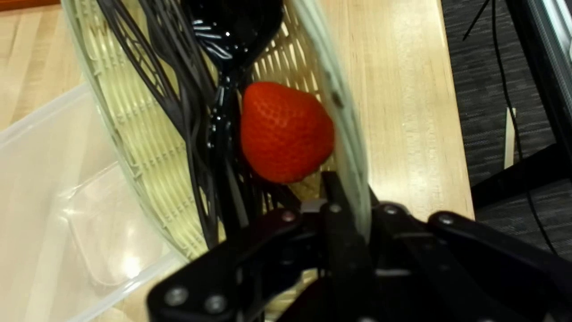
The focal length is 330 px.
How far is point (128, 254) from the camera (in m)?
0.326
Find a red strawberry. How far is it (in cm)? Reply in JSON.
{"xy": [286, 132], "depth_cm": 15.2}
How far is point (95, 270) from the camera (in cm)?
32.6
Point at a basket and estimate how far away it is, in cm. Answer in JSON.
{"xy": [119, 96], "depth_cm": 20.8}
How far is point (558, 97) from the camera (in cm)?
42.4
